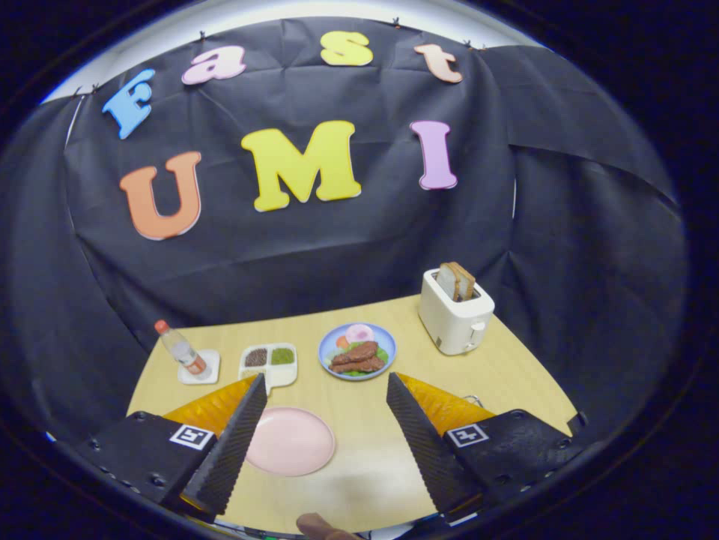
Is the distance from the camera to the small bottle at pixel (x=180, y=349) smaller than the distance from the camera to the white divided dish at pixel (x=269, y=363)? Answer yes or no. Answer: Yes.
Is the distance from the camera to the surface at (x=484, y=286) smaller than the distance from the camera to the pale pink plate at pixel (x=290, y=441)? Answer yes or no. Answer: No.
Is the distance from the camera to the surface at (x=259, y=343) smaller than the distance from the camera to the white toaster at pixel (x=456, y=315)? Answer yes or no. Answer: No.
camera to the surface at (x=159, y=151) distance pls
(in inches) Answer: Approximately 19 inches.
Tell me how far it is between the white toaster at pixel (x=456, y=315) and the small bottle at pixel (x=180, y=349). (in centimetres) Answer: Around 64 centimetres, point to point.
